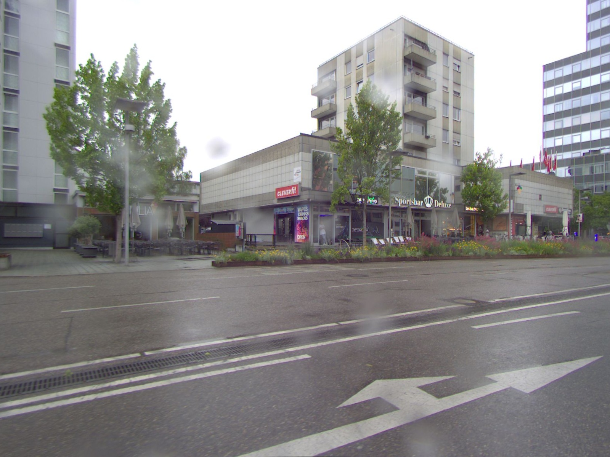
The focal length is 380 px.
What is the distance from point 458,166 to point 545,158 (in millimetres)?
18237

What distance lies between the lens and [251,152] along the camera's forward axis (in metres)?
32.5

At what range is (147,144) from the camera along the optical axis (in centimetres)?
1742

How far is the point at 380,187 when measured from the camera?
26709mm

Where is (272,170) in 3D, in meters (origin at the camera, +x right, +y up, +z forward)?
(-2.54, 4.46, 29.78)

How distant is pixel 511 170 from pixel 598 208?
4579cm

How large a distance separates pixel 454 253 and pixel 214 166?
27623 mm

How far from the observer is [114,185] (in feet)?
54.7

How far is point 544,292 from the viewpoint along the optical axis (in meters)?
9.07

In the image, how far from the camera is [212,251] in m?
14.6

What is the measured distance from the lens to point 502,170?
38.5 m

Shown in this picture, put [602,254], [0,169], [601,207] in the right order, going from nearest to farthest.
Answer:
[602,254], [0,169], [601,207]

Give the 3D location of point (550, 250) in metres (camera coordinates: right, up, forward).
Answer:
(14.81, -1.24, 22.42)

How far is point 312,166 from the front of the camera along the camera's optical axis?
3105cm

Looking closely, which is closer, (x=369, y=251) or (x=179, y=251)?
(x=369, y=251)

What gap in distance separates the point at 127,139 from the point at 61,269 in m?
7.44

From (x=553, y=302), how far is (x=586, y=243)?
21969 mm

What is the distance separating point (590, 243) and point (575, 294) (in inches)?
819

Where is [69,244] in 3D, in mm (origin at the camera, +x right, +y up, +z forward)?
(-17337, -1133, 27884)

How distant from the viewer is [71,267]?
42.1ft

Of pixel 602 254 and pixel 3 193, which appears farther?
pixel 3 193

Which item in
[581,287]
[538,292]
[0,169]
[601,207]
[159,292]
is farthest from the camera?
[601,207]
